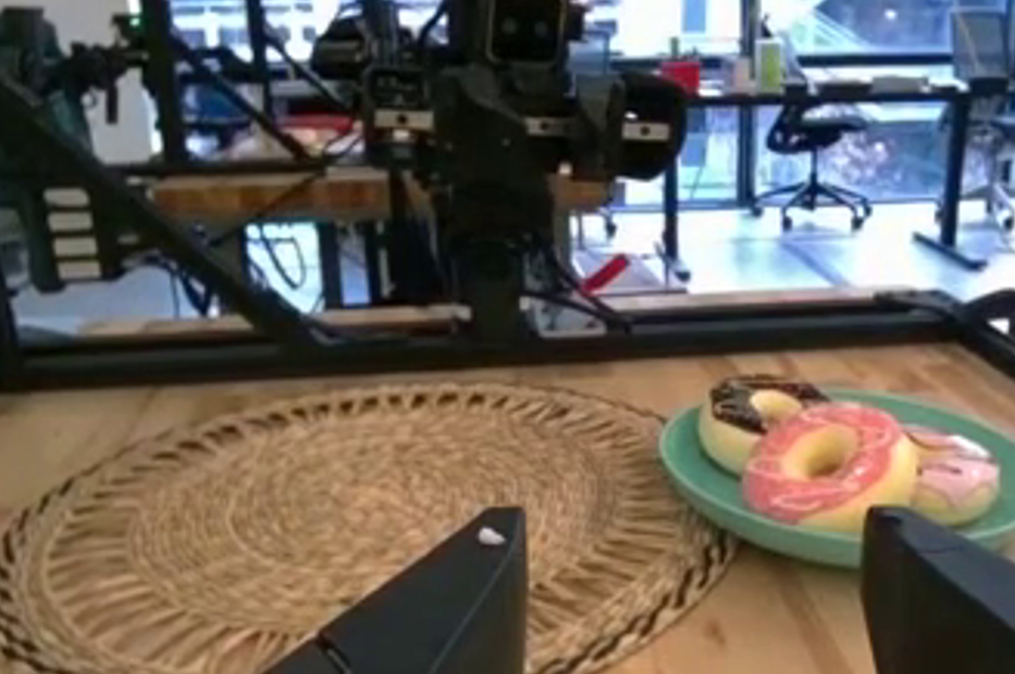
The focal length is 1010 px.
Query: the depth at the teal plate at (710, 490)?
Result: 51.8 centimetres
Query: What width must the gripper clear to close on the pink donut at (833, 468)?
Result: 7.7 centimetres
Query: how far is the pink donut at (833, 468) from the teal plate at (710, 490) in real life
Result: 6.4 centimetres
